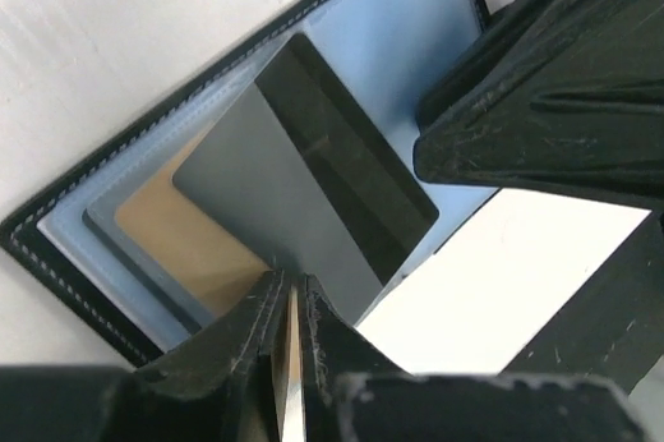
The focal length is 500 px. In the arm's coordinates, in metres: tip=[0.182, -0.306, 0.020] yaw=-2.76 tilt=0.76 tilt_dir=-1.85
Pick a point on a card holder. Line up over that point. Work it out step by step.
Card holder: pixel (391, 22)
Going straight down, the gripper lands at: (273, 264)
Gap right in the image ≈ 0.038 m
Gap up in the image ≈ 0.073 m
Image right, in the arm's axes = (cos(yaw), sin(yaw)) = (cos(-2.76), sin(-2.76)) = (-0.928, -0.372)
Image up, in the arm's axes = (-sin(yaw), cos(yaw)) = (0.372, -0.928)
Move = gap right · image right + gap up · image up = 0.038 · (-0.928, -0.372) + 0.073 · (0.372, -0.928) = (-0.008, -0.082) m
New position = tip + move = (0.182, -0.306) + (-0.008, -0.082) = (0.174, -0.388) m
Length of the move = √((-0.008)² + (-0.082)²) = 0.082 m
Lined up before moving (within 0.02 m)? 0.082 ≥ 0.02, so no
